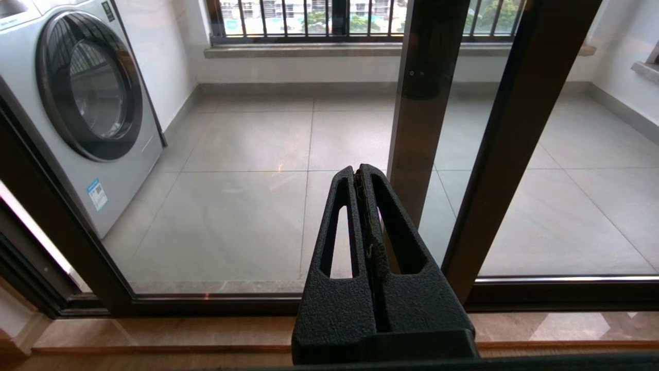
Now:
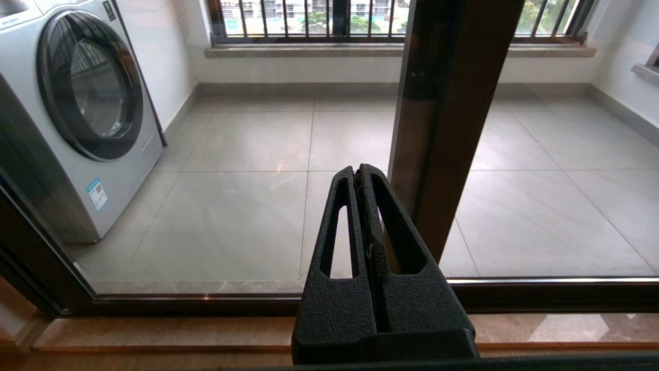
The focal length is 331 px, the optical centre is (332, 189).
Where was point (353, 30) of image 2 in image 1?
[353, 29]
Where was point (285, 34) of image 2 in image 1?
[284, 34]
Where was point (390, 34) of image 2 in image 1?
[389, 33]
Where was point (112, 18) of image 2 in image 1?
[111, 19]
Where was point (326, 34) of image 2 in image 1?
[326, 33]
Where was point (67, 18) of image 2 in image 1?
[66, 19]
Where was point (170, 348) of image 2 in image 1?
[170, 348]
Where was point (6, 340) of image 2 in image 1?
[7, 341]
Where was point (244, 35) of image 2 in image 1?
[243, 35]
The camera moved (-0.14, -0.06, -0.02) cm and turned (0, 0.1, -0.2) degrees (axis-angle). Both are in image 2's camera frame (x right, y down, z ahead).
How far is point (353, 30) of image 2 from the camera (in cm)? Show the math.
Match in image 1: (353, 29)
Lens distortion: small
Without the rotation = (353, 29) rotated by (0, -0.1, 0.2) degrees = (353, 29)
Parallax in y = 29 - 30 = -1 px, too small to triangulate
Estimated depth ≈ 177.1 cm
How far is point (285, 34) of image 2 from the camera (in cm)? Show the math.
Match in image 1: (284, 34)
Lens distortion: small
Without the rotation = (284, 34) rotated by (0, -0.1, 0.2) degrees = (284, 34)
Parallax in x = 284 - 285 = -1 px, too small to triangulate
Estimated depth ≈ 178.4 cm
